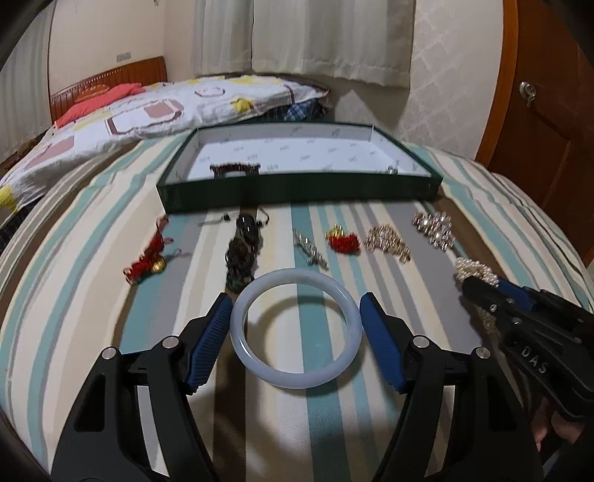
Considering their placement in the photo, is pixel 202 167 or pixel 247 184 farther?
pixel 202 167

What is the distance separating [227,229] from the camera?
0.647 feet

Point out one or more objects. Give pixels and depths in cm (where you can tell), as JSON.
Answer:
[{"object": "dark bracelet", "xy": [231, 167]}, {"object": "green tray", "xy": [297, 191], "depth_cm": 22.2}, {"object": "striped bed", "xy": [92, 296]}, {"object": "pale bangle", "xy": [295, 328]}]

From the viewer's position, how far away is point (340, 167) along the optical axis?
302 mm

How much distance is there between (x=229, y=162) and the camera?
11.80 inches

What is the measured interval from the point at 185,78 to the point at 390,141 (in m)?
2.273

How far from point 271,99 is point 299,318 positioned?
84.6 cm

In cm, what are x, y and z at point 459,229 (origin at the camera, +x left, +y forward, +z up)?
(-19.2, 22.2, 1.2)

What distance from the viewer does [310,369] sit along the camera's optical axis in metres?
0.115

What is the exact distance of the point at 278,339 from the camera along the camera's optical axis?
12.8 centimetres

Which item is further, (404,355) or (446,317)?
(446,317)

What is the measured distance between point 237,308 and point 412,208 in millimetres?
226

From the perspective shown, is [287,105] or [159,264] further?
[287,105]

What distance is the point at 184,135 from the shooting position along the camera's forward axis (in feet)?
1.313

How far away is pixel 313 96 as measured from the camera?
0.859 meters

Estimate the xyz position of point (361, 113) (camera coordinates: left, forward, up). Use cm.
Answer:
(-28.5, 88.6, 56.2)

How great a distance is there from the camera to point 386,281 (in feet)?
0.542

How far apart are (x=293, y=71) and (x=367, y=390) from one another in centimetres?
114.2
